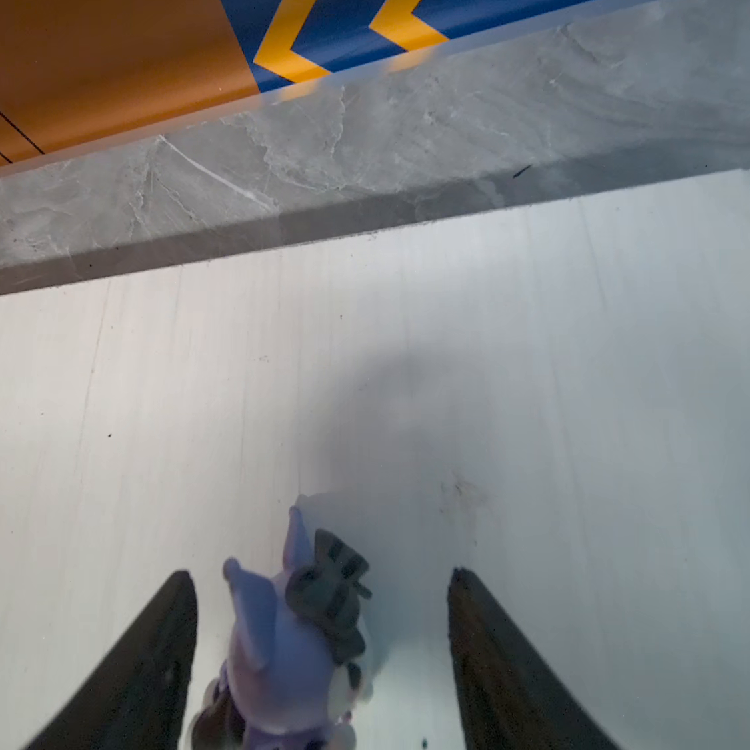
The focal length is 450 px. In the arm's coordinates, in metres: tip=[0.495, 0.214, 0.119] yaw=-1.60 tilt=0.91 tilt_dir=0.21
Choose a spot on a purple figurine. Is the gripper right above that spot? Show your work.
Purple figurine: pixel (289, 687)
Where the gripper would land: (327, 596)
Error right in the image ≈ -0.007 m
Error up in the image ≈ -0.015 m
Image right, in the arm's axes = (cos(yaw), sin(yaw)) = (cos(-1.60), sin(-1.60)) = (-0.029, -1.000)
Image up, in the arm's axes = (-sin(yaw), cos(yaw)) = (1.000, -0.029)
Move = error right · image right + error up · image up = -0.007 · (-0.029, -1.000) + (-0.015) · (1.000, -0.029) = (-0.015, 0.007) m
New position = tip + move = (0.495, 0.214) + (-0.015, 0.007) = (0.480, 0.221) m
Distance to move = √((-0.015)² + 0.007²) = 0.017 m
Lined up (within 0.02 m)? 0.017 < 0.02, so yes
